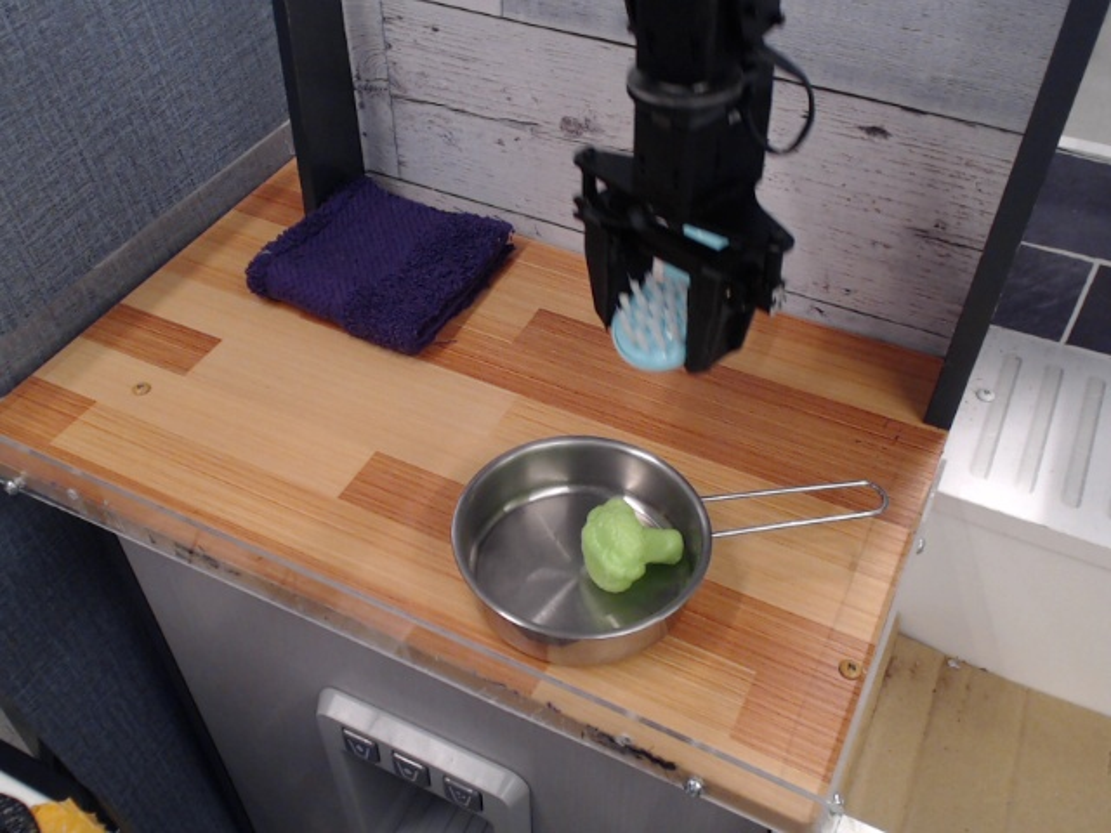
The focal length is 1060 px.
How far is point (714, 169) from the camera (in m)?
0.38
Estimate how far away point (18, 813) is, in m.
0.26
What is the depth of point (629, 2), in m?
0.36
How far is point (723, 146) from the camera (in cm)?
37.9
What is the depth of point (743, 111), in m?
0.38
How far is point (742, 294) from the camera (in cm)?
38.8
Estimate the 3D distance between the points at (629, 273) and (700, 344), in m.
0.05
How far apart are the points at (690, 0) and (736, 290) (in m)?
0.10
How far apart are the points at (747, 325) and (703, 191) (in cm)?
5.9
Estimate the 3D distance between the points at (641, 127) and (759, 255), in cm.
6.4
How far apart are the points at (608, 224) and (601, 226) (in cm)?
0.3
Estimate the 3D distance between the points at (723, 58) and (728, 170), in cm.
4.5
